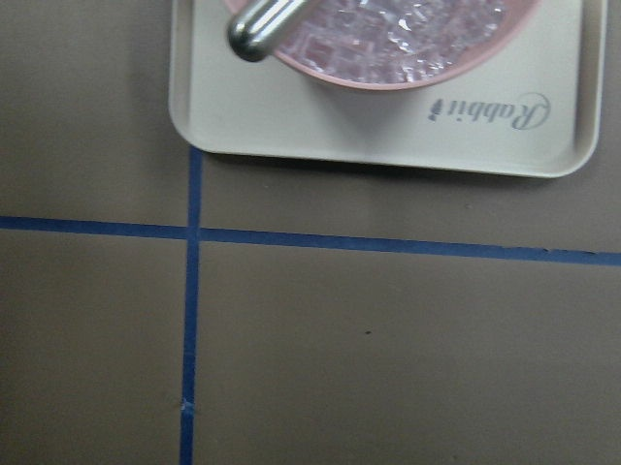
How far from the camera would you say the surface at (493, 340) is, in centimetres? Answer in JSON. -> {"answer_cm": 34.3}
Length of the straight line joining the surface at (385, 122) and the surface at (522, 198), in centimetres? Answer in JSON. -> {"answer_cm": 11.7}
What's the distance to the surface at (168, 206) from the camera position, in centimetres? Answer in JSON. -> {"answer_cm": 34.7}
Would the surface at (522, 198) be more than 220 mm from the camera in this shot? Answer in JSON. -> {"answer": true}
